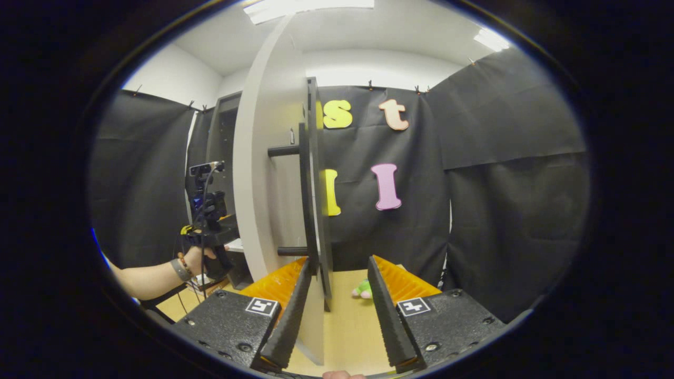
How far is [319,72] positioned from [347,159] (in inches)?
36.65

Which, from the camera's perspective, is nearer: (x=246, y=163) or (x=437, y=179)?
(x=246, y=163)

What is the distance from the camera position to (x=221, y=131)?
505mm

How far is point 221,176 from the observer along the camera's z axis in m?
0.529

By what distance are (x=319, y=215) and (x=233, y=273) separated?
474 mm

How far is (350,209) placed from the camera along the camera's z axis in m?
1.016

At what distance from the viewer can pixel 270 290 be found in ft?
0.275

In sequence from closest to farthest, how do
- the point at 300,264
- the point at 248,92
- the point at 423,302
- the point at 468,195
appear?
the point at 423,302 < the point at 248,92 < the point at 300,264 < the point at 468,195

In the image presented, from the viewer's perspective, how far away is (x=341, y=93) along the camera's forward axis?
102.4 cm

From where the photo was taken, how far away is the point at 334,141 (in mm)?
1017

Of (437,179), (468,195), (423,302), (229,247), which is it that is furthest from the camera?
(437,179)

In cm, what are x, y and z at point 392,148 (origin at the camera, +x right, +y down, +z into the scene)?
(34.1, -32.1, 99.8)

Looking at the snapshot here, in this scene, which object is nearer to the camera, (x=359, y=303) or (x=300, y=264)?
(x=300, y=264)

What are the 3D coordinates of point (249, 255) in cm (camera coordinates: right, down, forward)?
(-6.3, 5.0, 10.0)

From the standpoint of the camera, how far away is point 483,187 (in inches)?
26.51

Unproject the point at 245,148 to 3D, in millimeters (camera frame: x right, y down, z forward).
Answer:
(-61, -34, 97)

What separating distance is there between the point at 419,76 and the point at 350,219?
1482 millimetres

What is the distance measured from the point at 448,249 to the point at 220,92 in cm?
277.0

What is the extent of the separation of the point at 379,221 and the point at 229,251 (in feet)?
2.738

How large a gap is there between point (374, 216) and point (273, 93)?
3.154 feet

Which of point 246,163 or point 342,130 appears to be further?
point 342,130

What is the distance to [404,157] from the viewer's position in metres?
0.975

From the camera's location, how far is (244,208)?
9.8cm
